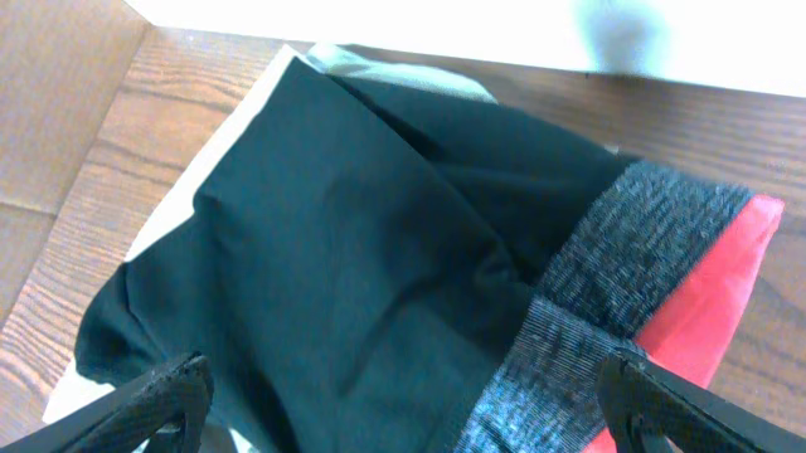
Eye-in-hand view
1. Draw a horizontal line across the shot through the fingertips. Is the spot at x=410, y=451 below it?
yes
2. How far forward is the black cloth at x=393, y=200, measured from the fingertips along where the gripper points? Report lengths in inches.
5.0 inches
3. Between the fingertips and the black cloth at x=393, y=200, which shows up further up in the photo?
the black cloth at x=393, y=200
